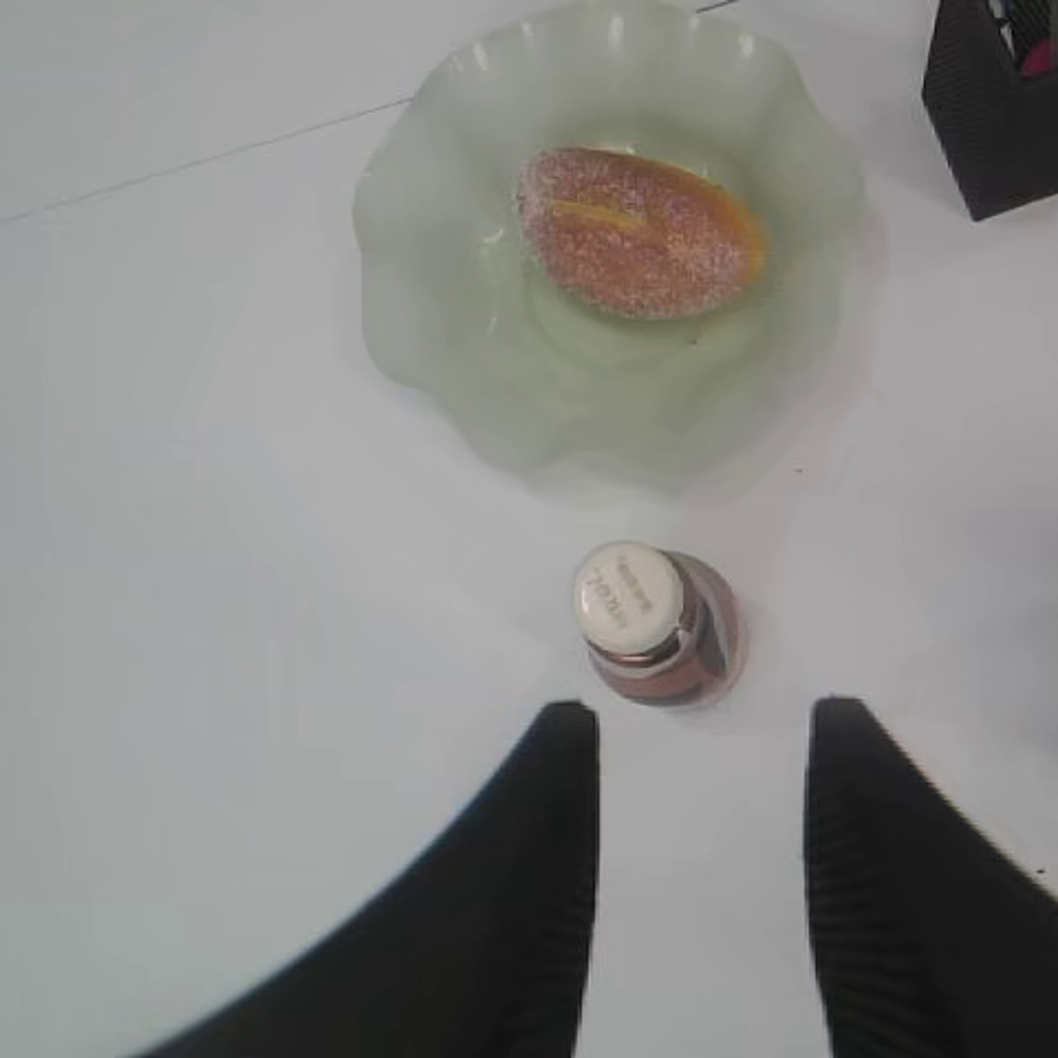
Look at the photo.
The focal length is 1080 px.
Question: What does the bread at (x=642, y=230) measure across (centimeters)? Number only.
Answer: 6.6

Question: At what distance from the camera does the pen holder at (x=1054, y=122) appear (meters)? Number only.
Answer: 0.430

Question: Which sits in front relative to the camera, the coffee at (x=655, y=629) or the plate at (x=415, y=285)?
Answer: coffee

